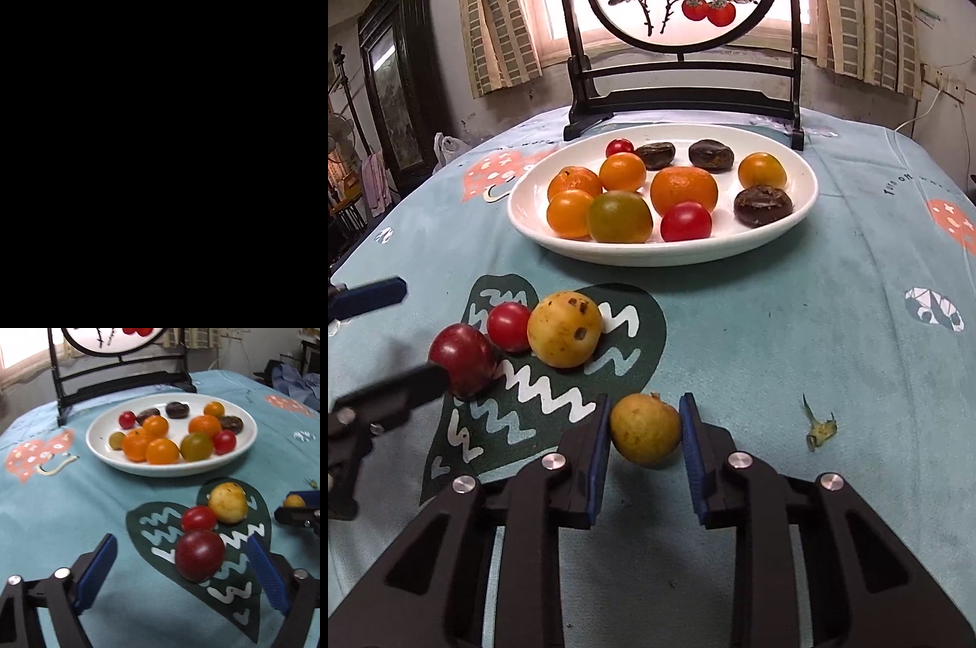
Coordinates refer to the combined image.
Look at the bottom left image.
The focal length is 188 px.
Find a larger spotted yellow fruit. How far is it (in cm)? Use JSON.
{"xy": [228, 502], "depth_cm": 15.9}
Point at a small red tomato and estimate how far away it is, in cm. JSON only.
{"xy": [198, 518], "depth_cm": 15.6}
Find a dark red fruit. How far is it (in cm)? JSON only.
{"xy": [199, 555], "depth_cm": 11.9}
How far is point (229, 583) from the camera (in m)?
0.133
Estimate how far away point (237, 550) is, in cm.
15.5
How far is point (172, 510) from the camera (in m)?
0.188
